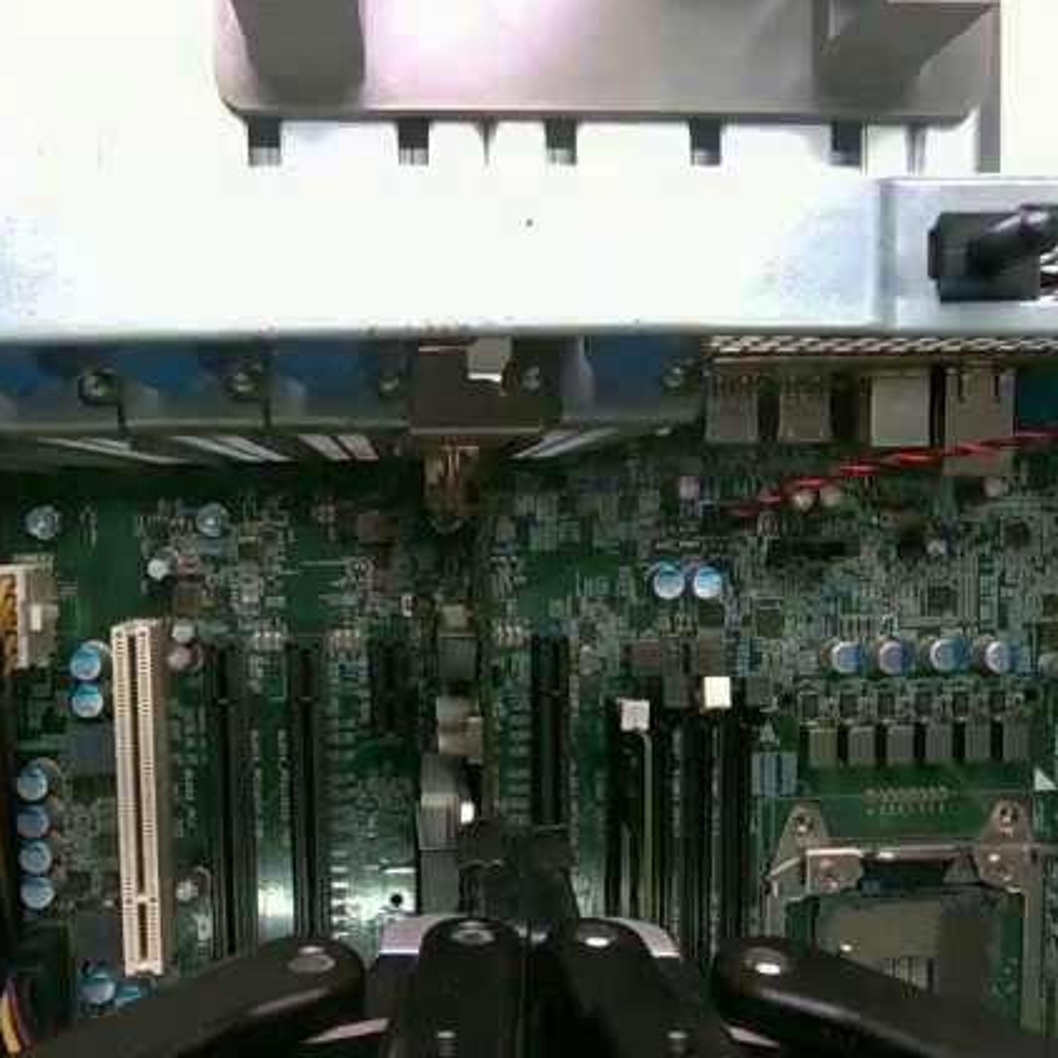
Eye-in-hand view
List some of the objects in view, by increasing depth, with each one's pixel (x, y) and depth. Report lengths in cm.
gray metal bracket: [234, 394]; 13.7 cm
gray metal bracket: [377, 402]; 13.9 cm
gray metal bracket: [485, 392]; 14.1 cm
gray metal bracket: [670, 397]; 14.1 cm

